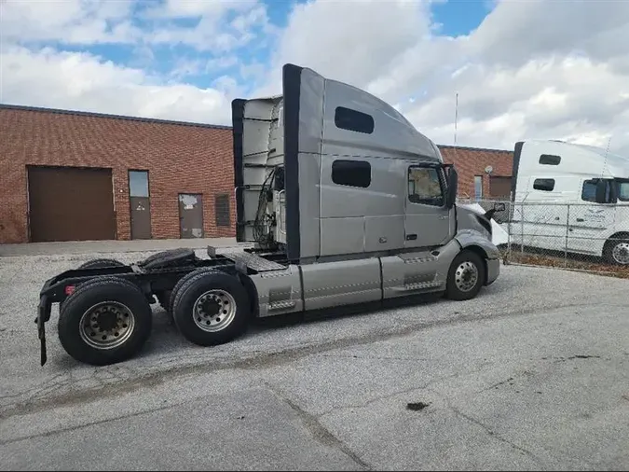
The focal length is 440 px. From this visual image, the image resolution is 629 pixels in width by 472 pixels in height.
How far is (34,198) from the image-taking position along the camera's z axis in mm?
19703

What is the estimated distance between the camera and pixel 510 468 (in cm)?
300

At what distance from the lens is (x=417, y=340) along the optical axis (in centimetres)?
581

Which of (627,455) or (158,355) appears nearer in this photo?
(627,455)

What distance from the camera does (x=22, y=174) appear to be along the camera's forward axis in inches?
760

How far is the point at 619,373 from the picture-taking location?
15.5 ft

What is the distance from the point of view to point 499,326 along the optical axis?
644 cm

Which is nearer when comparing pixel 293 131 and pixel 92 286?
pixel 92 286

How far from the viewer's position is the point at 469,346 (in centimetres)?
556

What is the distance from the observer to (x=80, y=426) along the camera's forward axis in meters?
3.63

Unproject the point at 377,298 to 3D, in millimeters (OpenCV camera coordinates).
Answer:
(1032, 1009, 7125)

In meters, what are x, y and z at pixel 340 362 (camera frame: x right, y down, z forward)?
(0.30, 1.46, 5.05)

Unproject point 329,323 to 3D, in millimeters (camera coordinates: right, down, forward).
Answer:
(230, 1347, 6762)

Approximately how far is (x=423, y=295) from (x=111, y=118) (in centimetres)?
1859

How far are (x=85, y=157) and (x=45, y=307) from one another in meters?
17.7

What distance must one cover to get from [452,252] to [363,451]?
5.27 meters

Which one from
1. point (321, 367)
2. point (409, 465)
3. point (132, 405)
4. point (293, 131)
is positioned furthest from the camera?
point (293, 131)

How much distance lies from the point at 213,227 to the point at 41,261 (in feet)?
33.8

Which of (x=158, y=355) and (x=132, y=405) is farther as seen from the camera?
(x=158, y=355)

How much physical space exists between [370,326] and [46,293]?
426 cm

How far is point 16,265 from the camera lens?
41.9 feet

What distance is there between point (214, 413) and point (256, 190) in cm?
501

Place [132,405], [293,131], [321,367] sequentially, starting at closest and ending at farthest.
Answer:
1. [132,405]
2. [321,367]
3. [293,131]
